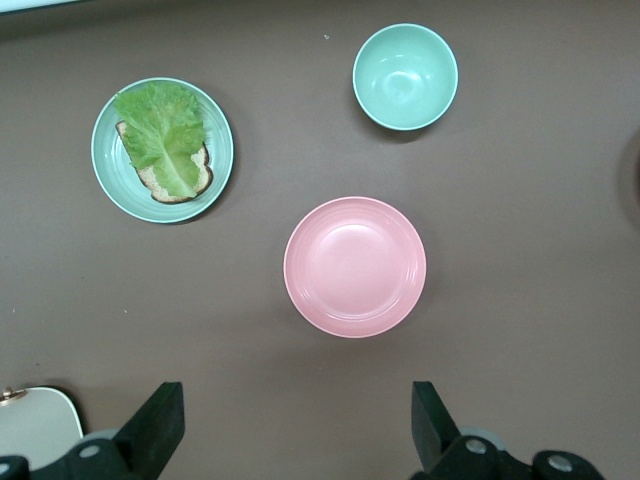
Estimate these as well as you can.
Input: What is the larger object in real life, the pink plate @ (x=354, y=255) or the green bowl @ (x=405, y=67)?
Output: the pink plate
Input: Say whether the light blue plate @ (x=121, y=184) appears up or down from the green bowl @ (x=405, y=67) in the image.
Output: down
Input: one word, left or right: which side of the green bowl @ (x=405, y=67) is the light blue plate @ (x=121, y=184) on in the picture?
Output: left
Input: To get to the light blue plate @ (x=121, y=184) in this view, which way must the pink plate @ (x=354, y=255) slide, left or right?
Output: left
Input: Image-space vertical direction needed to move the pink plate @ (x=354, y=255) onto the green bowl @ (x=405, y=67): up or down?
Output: up
